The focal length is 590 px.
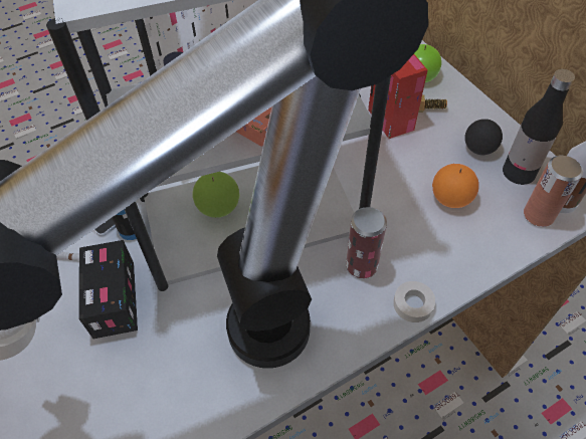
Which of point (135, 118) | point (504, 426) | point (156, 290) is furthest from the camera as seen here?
point (504, 426)

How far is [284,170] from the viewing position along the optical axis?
0.571m

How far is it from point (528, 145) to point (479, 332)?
2.938ft

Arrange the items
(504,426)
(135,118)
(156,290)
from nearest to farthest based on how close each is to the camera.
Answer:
(135,118) < (156,290) < (504,426)

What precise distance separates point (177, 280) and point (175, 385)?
172 millimetres

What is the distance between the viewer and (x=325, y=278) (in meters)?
0.964

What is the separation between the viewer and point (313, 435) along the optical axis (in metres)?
1.664

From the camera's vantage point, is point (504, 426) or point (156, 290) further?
point (504, 426)

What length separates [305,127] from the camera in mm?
526

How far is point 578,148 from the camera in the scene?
94.2 centimetres

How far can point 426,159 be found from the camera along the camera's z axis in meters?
1.107

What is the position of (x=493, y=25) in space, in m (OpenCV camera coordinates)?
(0.392, -0.380, 1.150)

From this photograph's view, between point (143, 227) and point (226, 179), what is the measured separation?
0.694 ft

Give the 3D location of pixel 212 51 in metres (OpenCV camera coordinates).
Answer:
(-0.061, -0.127, 0.440)

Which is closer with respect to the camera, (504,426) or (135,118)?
(135,118)

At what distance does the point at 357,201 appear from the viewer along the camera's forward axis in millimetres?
1053

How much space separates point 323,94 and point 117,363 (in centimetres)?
58.4

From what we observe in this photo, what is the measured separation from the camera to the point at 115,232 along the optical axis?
1.021 meters

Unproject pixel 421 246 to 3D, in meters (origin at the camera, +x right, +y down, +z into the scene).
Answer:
(0.218, 0.046, 0.997)

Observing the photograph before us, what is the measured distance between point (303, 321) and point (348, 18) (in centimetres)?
55.3

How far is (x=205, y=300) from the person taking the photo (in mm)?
944

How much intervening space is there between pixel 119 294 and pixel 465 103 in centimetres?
76.9
